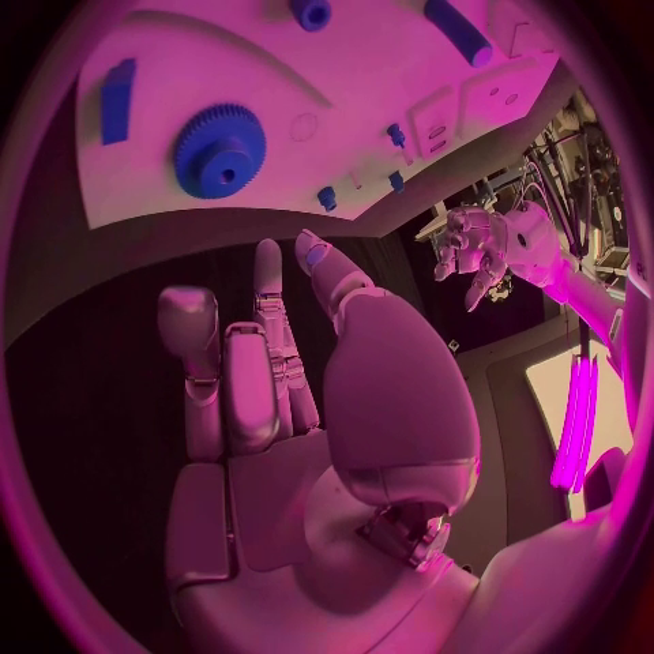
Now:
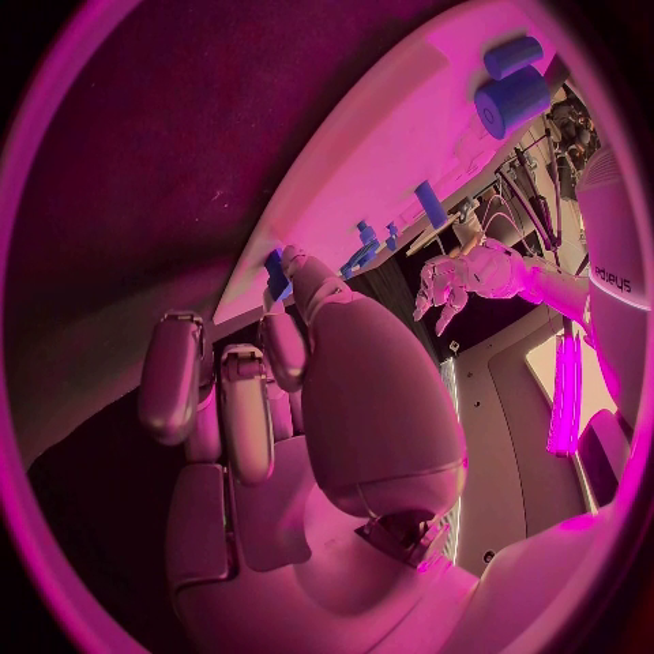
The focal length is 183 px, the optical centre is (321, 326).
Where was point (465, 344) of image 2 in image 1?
[465, 345]
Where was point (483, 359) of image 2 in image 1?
[481, 364]
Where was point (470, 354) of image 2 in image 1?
[469, 357]
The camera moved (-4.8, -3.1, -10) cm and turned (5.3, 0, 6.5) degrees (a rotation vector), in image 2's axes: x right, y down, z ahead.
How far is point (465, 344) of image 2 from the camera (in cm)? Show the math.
Same point in image 1: (465, 345)
Lens distortion: too large to triangulate
Depth ≈ 265.9 cm
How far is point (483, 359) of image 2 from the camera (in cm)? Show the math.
Same point in image 1: (481, 364)
Lens distortion: too large to triangulate
Depth ≈ 211.7 cm
